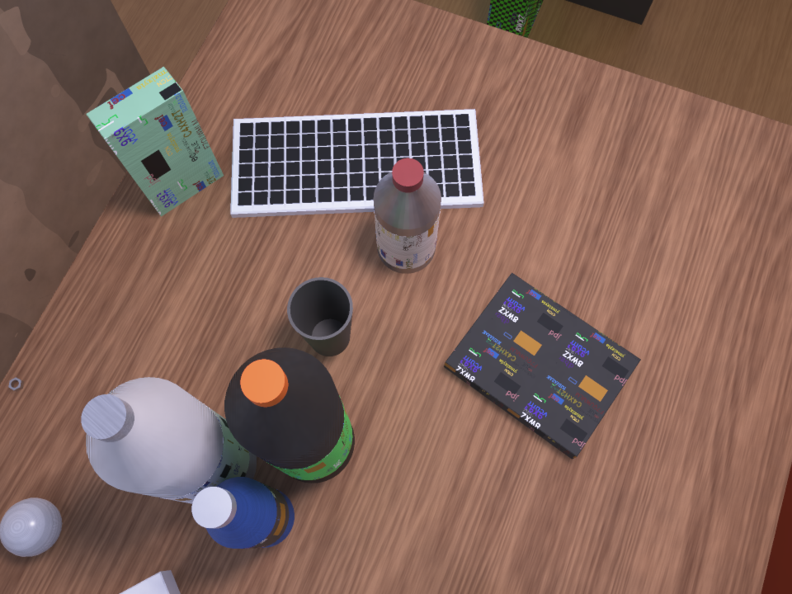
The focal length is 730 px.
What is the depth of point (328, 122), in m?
0.90
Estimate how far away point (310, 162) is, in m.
0.88
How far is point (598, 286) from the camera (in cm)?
84.2
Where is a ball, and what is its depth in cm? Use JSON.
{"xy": [30, 527], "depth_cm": 70.9}
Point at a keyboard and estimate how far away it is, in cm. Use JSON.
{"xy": [349, 160], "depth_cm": 87.8}
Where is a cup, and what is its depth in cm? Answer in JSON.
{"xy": [322, 314], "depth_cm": 81.2}
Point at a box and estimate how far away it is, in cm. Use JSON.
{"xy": [542, 365], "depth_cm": 78.8}
